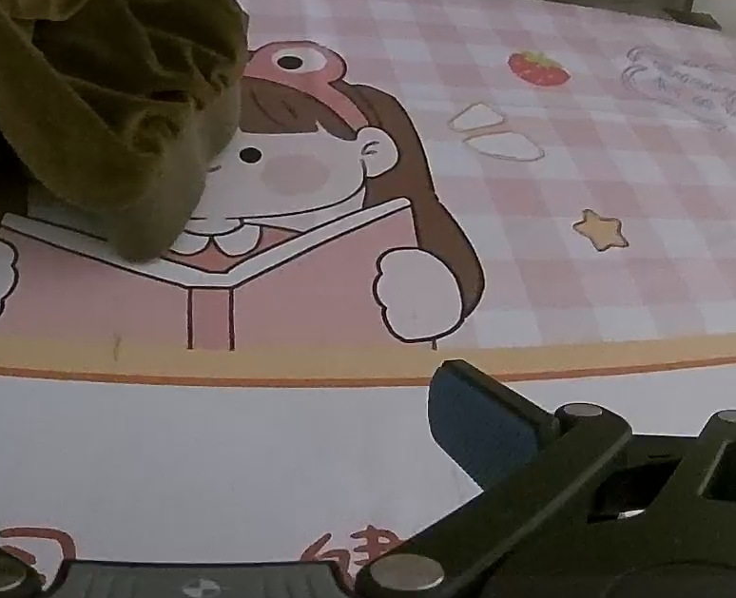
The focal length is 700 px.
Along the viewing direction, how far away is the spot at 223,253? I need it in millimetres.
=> 254 mm
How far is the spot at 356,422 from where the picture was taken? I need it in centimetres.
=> 22 cm
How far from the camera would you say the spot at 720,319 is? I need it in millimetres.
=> 270 mm
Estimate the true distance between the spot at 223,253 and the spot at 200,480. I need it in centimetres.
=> 9 cm
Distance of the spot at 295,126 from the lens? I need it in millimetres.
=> 315 mm
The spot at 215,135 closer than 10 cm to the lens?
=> nope
